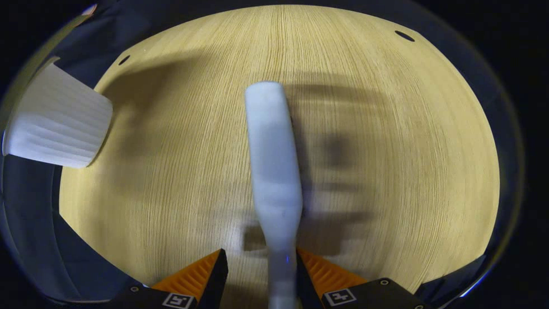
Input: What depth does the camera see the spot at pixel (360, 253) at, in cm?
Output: About 13.2 cm from the camera.
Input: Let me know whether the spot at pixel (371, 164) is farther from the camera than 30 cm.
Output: no
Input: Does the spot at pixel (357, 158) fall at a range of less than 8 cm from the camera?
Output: no
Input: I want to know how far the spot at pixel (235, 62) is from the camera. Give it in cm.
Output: Estimated at 22.1 cm.
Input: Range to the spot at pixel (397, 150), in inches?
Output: It's 6.2 in away.
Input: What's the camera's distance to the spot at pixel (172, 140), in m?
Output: The spot at pixel (172, 140) sits about 0.196 m away.
